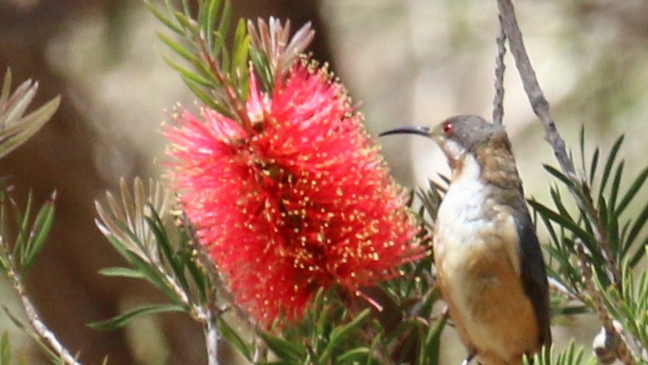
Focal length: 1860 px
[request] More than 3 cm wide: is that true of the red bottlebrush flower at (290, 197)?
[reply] Yes
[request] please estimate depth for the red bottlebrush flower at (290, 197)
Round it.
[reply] 61 cm
